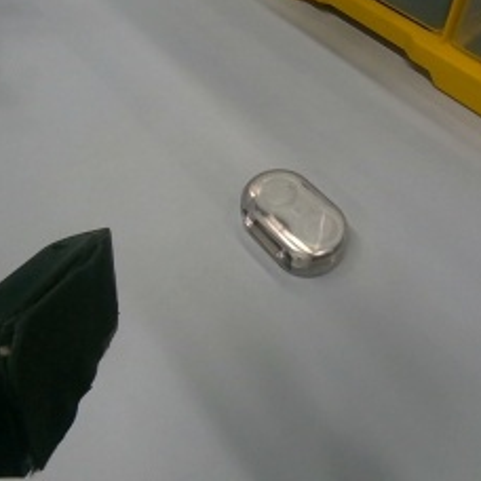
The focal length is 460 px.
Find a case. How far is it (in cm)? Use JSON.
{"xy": [296, 220], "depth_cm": 23.7}
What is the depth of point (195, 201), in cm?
26.7
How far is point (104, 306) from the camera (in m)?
0.083
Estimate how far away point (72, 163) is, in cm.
28.4
